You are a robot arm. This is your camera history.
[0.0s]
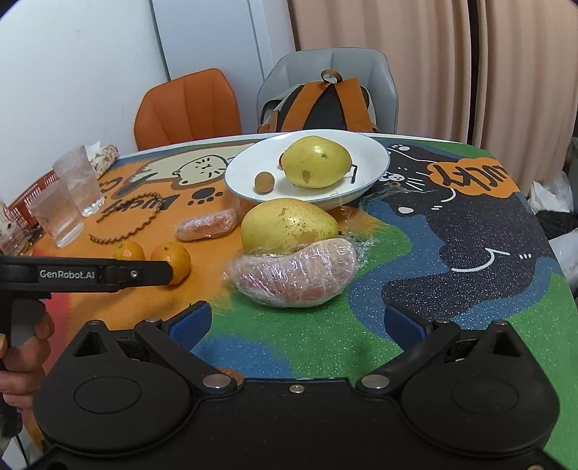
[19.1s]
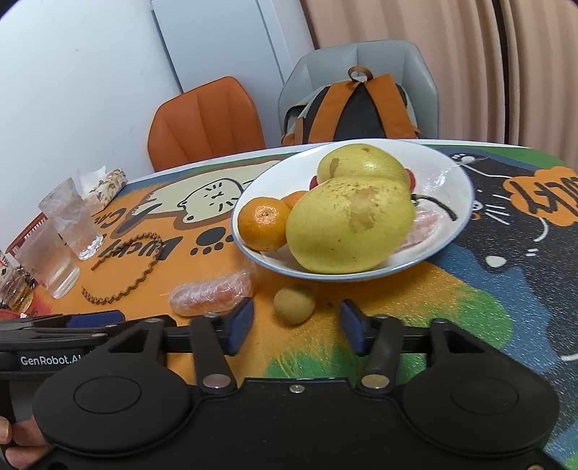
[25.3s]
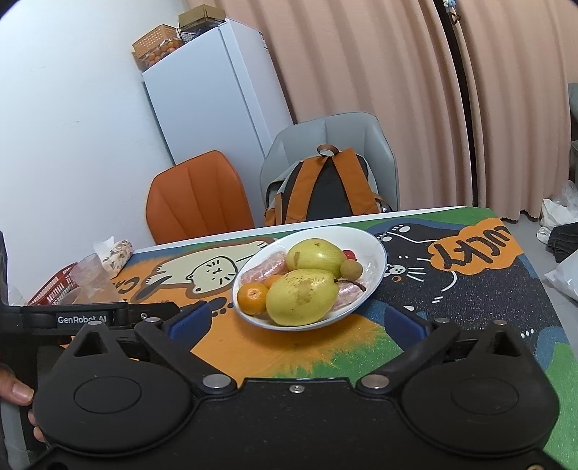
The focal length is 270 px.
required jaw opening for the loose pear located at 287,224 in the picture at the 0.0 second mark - 4.6 cm.
